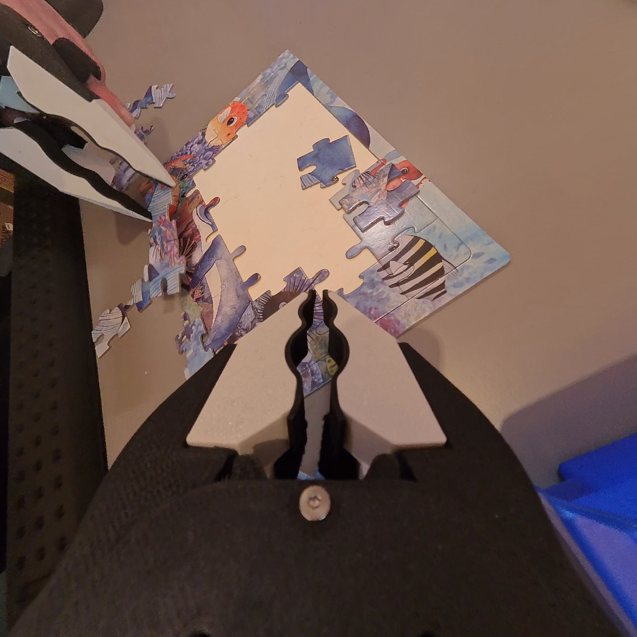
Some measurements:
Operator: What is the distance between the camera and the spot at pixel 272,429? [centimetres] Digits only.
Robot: 6.7
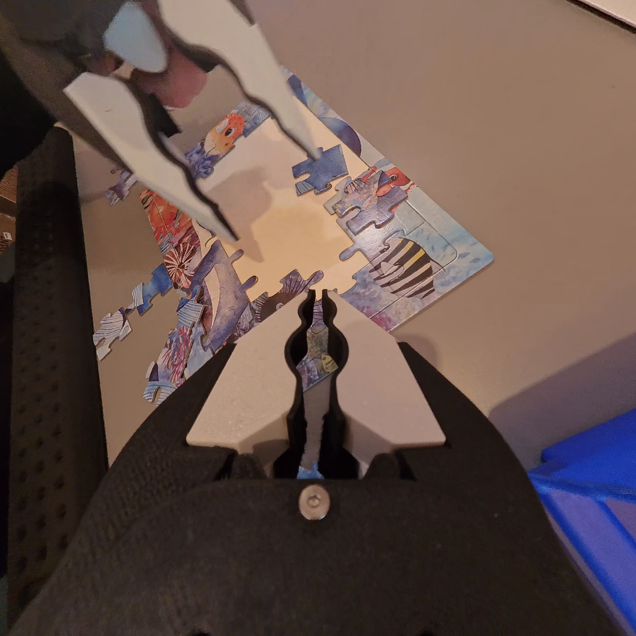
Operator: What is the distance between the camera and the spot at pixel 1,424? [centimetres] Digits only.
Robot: 26.8
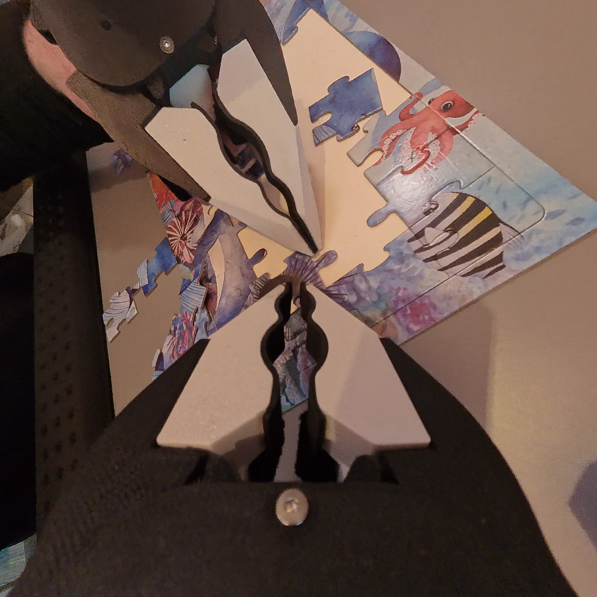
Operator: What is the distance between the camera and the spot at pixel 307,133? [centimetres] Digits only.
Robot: 20.6
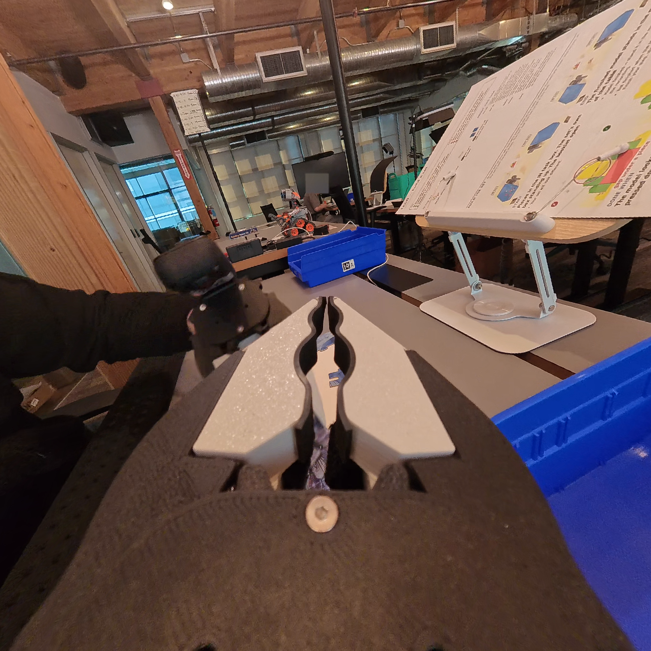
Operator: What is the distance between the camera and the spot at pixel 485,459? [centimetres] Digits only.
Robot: 6.2
